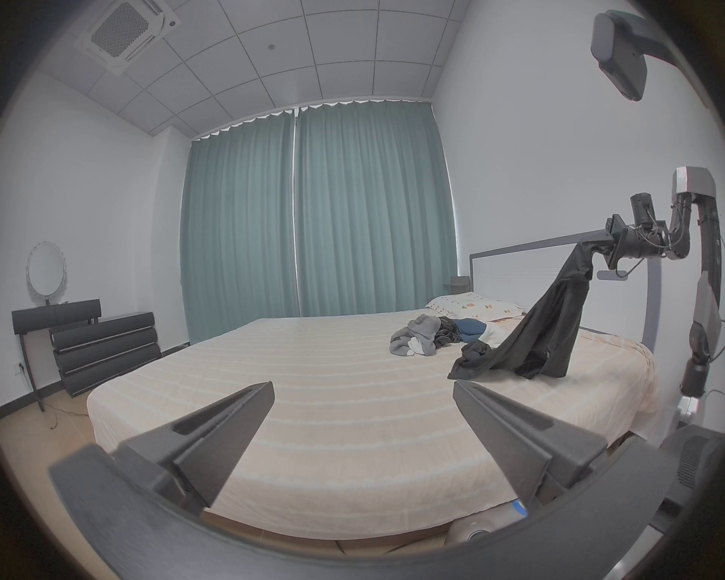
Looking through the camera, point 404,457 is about 274 millimetres away.
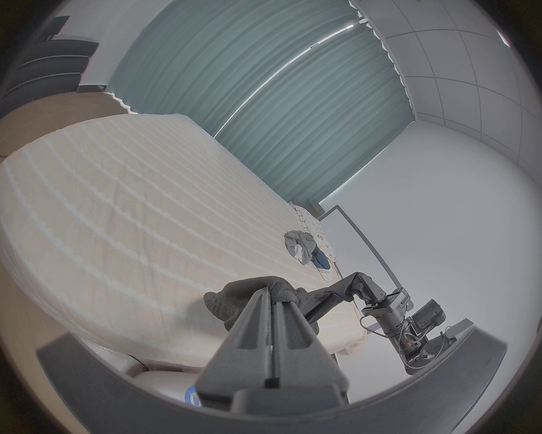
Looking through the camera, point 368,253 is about 1244 millimetres away.
